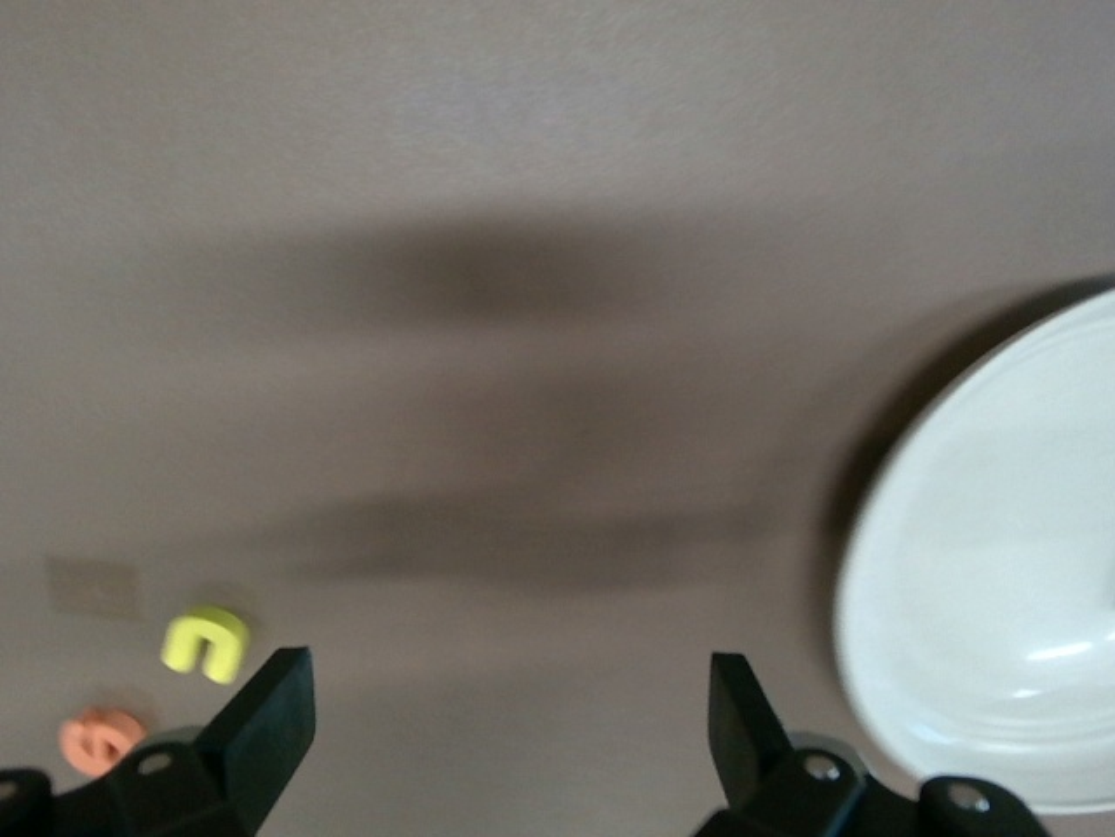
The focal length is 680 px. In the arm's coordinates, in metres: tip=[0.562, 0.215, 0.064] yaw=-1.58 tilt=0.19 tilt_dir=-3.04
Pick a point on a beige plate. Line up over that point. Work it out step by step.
Beige plate: at (1000, 595)
Where the gripper would land: (523, 535)
Error right in the picture ≈ 0.168 m
Error up in the picture ≈ -0.024 m
Picture right, in the arm's axes = (cos(yaw), sin(yaw)) = (cos(-1.58), sin(-1.58)) = (-0.009, -1.000)
Picture up, in the arm's axes = (-sin(yaw), cos(yaw)) = (1.000, -0.009)
Move = error right × picture right + error up × picture up = 0.168 × (-0.009, -1.000) + (-0.024) × (1.000, -0.009) = (-0.026, -0.168) m
Target = tip + move = (0.562, 0.215) + (-0.026, -0.168) = (0.536, 0.047) m
Distance to move = √((-0.026)² + (-0.168)²) = 0.170 m
Lined up already (within 0.02 m)? 0.170 ≥ 0.02, so no
